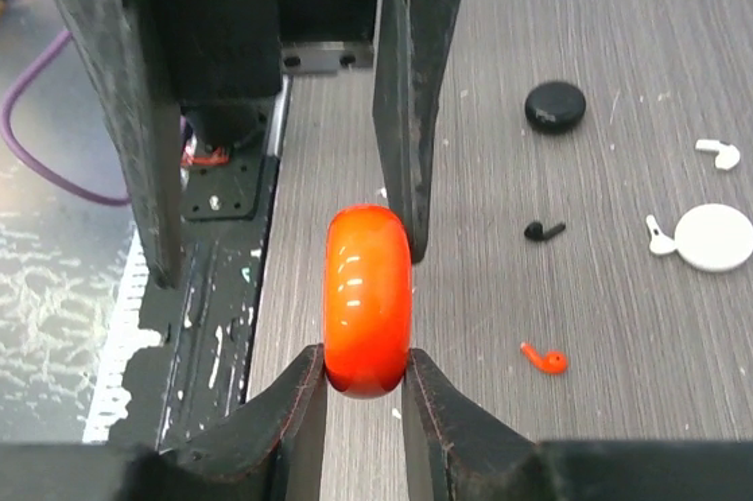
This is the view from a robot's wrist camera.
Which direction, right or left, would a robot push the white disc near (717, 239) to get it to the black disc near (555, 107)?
left
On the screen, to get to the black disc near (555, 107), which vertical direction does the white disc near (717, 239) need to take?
up
